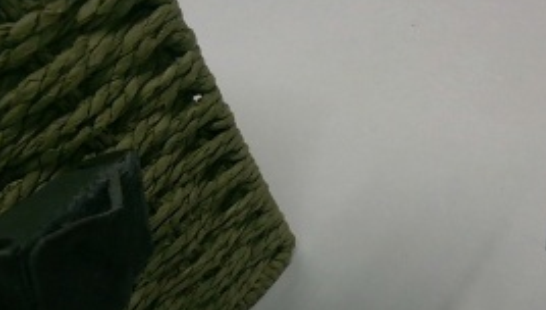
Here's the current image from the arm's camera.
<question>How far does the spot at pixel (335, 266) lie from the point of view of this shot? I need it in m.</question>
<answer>Around 0.157 m.</answer>
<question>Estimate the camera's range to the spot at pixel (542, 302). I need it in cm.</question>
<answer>The depth is 12.5 cm.</answer>
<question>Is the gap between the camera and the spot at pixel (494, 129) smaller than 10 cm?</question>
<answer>nope</answer>
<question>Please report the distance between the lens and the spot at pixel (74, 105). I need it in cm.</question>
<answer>The camera is 9.3 cm from the spot at pixel (74, 105).</answer>
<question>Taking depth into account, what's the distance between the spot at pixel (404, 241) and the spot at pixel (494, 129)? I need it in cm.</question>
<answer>Around 6.7 cm.</answer>
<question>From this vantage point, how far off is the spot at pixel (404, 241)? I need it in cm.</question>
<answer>Depth: 15.5 cm.</answer>
